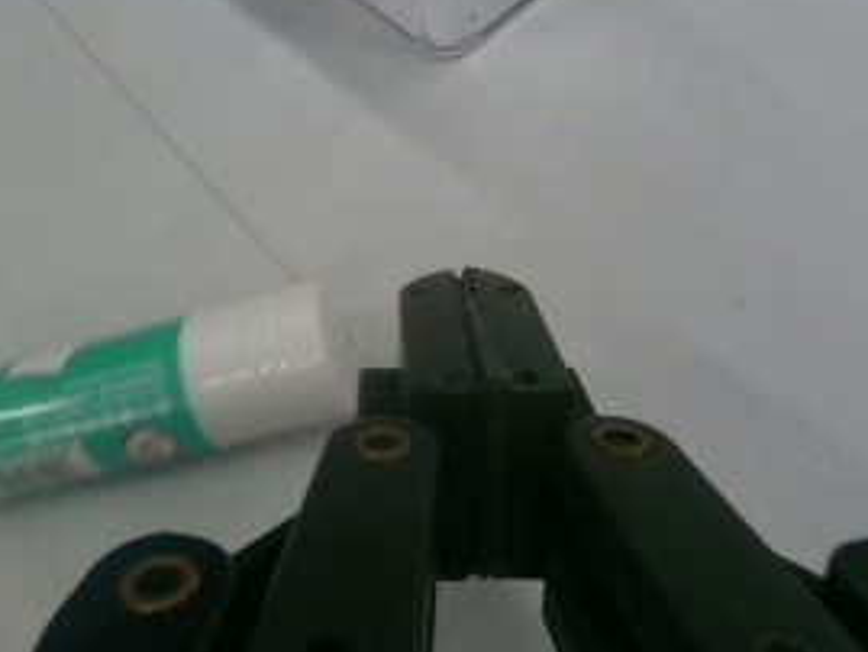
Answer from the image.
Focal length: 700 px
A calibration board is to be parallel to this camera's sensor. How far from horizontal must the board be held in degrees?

23°

